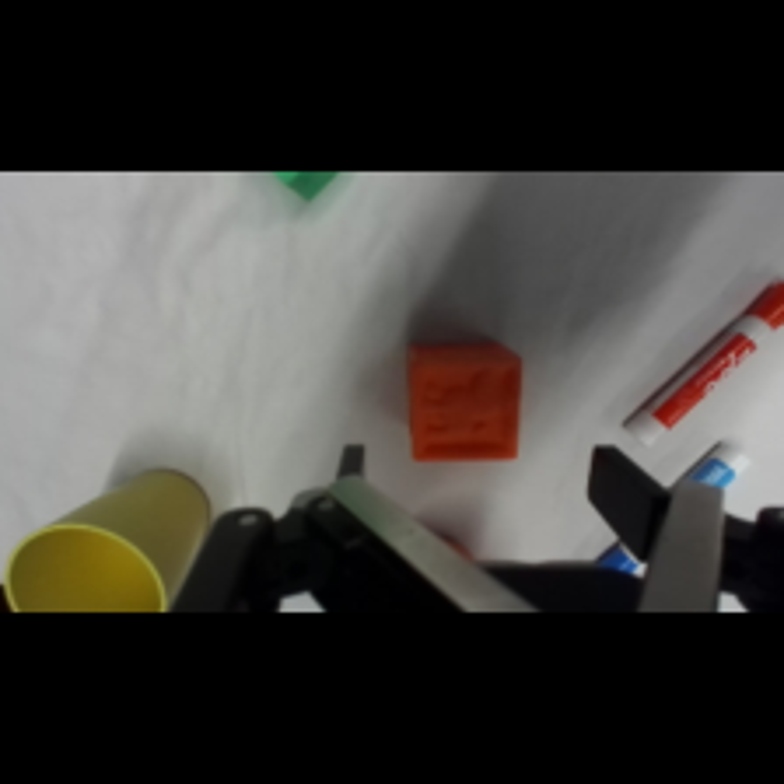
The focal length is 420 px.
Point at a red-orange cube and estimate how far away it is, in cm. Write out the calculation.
Position in the image: (463, 400)
Edge pixels: (411, 400), (519, 400)
Size in pixels = 519 - 411 = 108 px
Actual size ~ 5.7 cm
Depth = focal length * actual size / size in pixels = 420 * 5.7 / 108 = 22.2 cm
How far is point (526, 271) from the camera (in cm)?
25.1
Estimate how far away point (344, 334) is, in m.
0.261
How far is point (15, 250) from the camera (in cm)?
24.8
